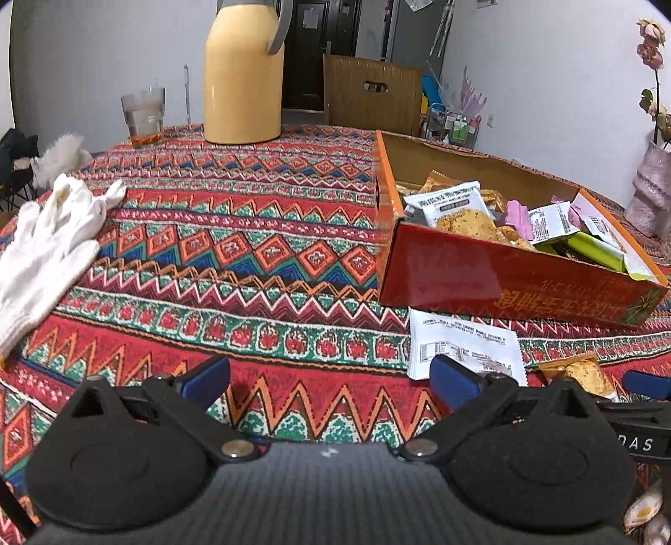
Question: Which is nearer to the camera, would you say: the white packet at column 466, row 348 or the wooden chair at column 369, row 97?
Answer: the white packet

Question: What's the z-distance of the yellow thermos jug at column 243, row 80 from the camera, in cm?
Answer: 40.6 centimetres

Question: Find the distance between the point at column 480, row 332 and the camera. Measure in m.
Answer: 0.201 metres

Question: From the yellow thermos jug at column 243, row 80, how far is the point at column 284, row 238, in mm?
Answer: 322 millimetres

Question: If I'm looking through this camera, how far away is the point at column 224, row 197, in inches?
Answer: 12.9 inches

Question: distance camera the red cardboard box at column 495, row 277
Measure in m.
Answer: 0.191 metres

